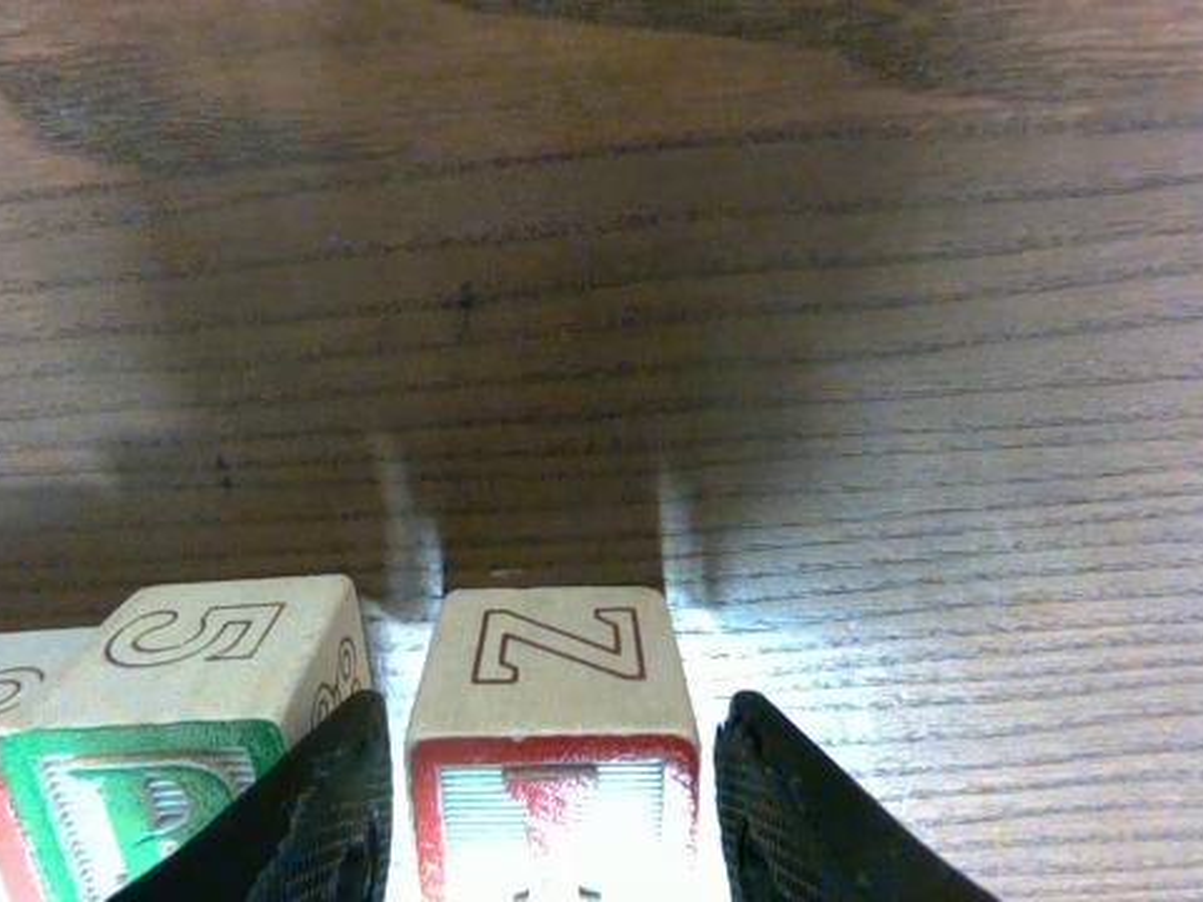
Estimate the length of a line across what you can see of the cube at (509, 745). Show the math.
Actual span ≈ 2.8 cm
Edges: (407, 745), (697, 745)
Apparent span = 697 − 407 = 290 px
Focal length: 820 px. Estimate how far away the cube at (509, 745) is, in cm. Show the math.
Depth = focal length × actual span / apparent span = 820 × 2.8 / 290 = 7.9 cm
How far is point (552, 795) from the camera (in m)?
0.08
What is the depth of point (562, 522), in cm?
10.5
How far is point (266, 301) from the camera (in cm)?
9.7
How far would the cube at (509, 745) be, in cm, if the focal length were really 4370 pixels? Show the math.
Depth = focal length × actual span / apparent span = 4370 × 2.8 / 290 = 42.2 cm
